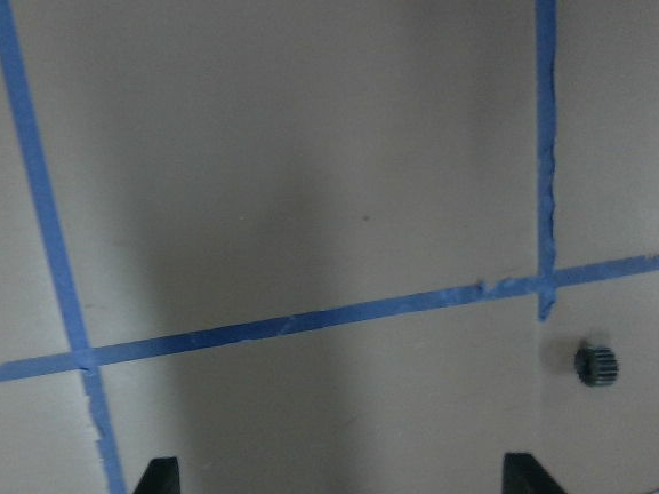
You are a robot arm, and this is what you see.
fingertips → the small black ridged bearing gear: 8 in.
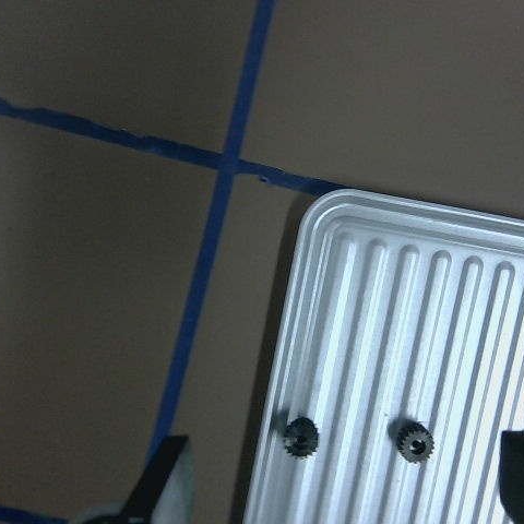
fingertips → the ribbed metal tray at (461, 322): 7 in.
